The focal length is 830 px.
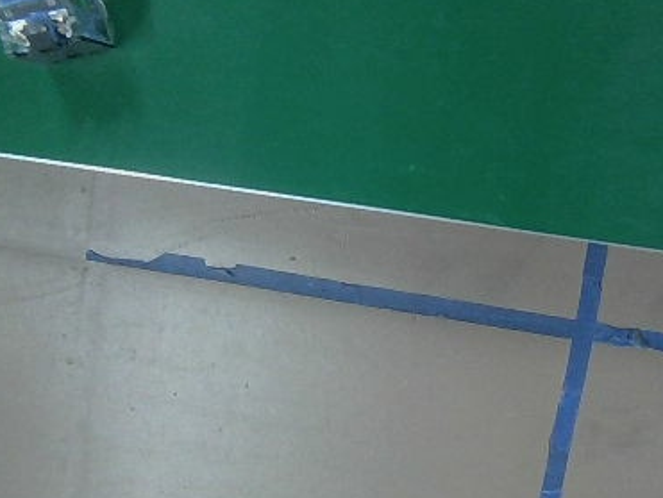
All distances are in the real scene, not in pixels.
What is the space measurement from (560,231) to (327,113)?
0.337 ft

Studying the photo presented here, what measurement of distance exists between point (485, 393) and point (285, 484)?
0.377ft

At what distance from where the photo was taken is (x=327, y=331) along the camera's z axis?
41.8cm

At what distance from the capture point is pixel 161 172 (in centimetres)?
34.4

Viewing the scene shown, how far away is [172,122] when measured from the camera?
34.1 centimetres

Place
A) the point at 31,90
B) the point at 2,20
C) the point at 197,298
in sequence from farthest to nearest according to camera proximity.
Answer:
the point at 197,298, the point at 31,90, the point at 2,20

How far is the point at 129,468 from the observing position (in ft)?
1.455

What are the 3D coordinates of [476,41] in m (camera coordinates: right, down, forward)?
(0.056, -0.080, 0.321)

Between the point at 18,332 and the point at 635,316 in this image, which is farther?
the point at 18,332

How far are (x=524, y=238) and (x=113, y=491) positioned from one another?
0.252 m

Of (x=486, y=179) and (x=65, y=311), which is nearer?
(x=486, y=179)

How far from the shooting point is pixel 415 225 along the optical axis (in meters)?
0.404

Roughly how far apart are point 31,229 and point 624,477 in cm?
32.4

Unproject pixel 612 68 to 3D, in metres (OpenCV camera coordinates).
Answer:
(0.107, -0.069, 0.314)

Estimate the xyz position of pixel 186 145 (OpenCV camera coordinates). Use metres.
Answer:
(-0.057, -0.041, 0.341)

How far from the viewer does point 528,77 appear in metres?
0.319

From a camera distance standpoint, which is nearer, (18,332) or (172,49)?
(172,49)

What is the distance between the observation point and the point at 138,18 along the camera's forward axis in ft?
1.113

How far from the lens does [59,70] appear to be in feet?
1.135

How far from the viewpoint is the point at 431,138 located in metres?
0.326

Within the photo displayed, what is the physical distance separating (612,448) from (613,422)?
0.046 feet

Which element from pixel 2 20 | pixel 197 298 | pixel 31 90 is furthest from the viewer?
pixel 197 298

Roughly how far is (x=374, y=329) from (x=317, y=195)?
10.3 centimetres
